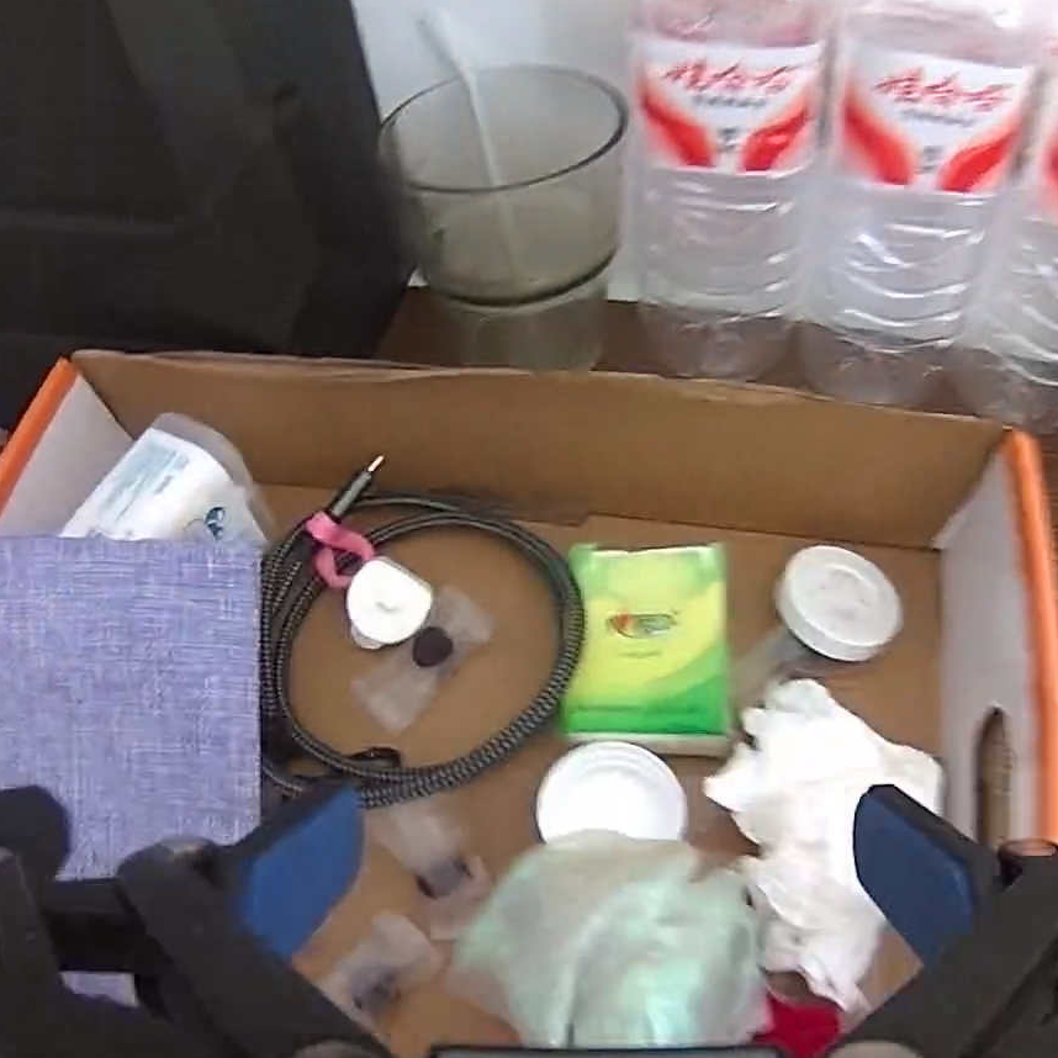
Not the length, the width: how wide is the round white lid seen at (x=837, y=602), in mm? 42 millimetres
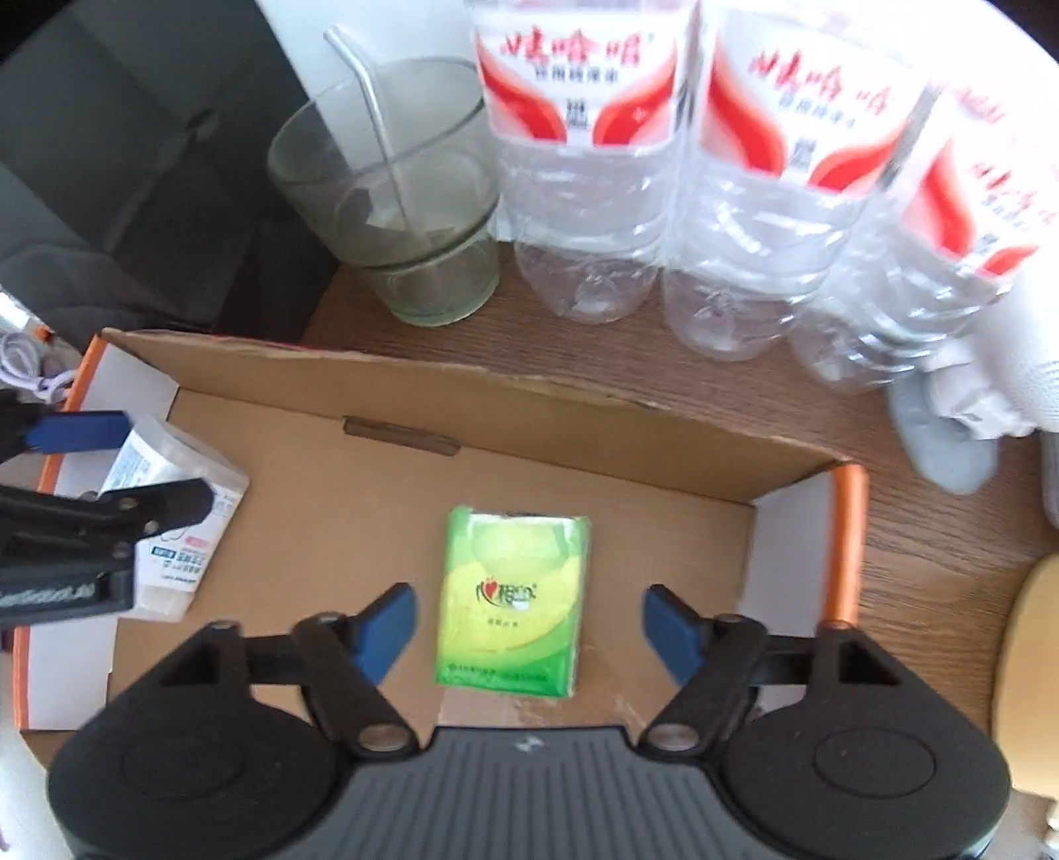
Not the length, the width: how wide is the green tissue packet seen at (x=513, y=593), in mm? 50 millimetres
